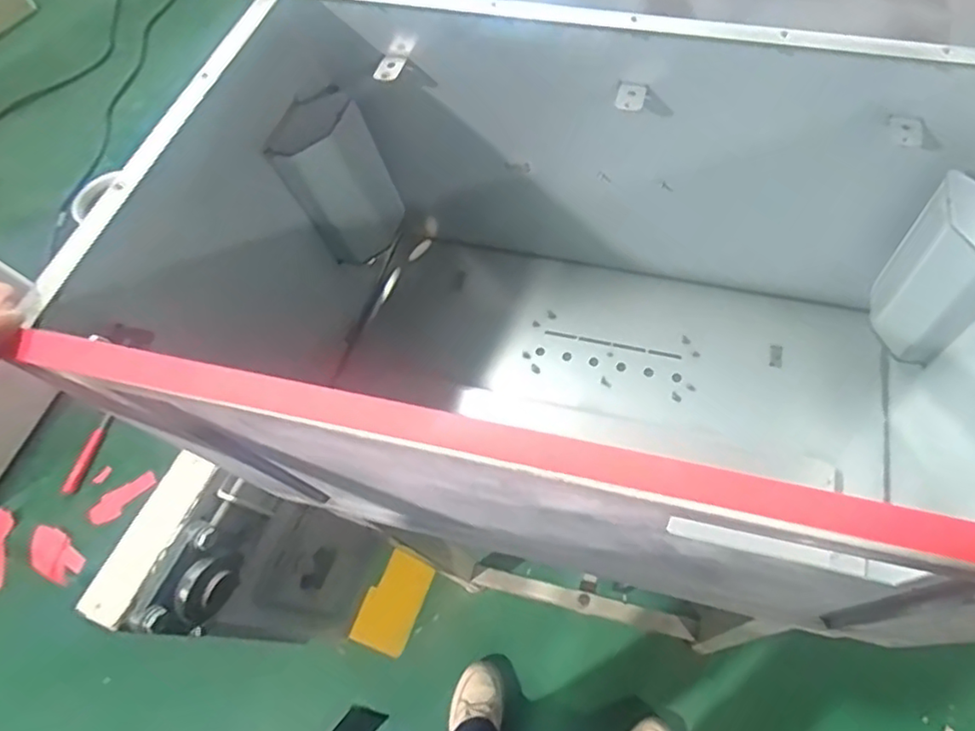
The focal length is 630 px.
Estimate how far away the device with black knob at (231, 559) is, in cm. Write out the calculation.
Opposite edges: (123, 532), (351, 628)
Actual size ≈ 27.9 cm
Size in the image = √((351 - 123)² + (628 - 532)²) = 247 px
Distance = focal length · actual size / size in the image = 630 · 27.9 / 247 = 71.2 cm
